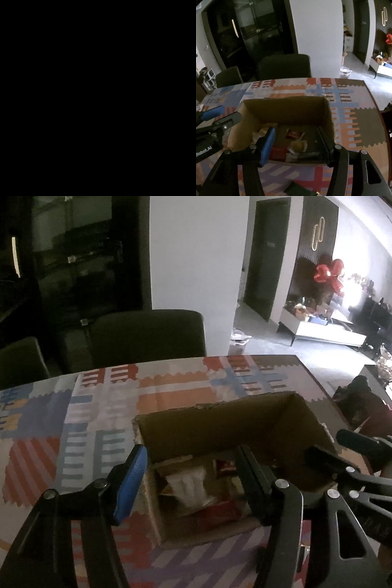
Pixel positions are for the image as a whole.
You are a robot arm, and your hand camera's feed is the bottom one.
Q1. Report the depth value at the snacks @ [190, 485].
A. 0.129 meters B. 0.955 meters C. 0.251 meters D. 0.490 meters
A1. C. 0.251 meters

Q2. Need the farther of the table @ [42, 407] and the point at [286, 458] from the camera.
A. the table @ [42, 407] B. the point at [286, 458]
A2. A. the table @ [42, 407]

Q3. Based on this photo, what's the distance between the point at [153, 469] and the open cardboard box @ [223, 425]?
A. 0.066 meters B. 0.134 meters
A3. B. 0.134 meters

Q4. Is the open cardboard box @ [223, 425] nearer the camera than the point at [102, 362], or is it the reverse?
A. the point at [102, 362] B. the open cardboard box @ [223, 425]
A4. B. the open cardboard box @ [223, 425]

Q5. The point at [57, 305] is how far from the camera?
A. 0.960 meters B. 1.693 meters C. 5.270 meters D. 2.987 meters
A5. A. 0.960 meters

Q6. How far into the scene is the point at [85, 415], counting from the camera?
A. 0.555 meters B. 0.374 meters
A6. B. 0.374 meters

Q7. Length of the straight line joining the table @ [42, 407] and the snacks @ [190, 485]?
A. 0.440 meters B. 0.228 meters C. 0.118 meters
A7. A. 0.440 meters

